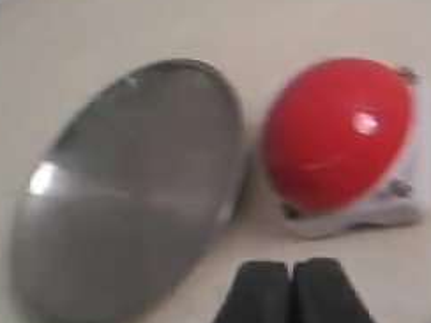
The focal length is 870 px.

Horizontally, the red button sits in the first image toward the right.
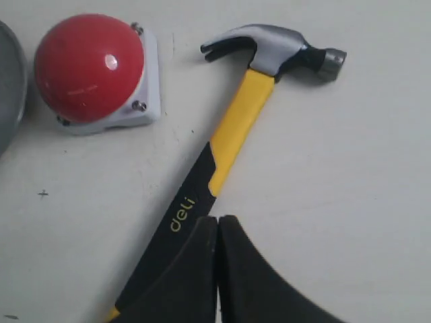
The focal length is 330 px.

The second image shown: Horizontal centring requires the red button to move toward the right.
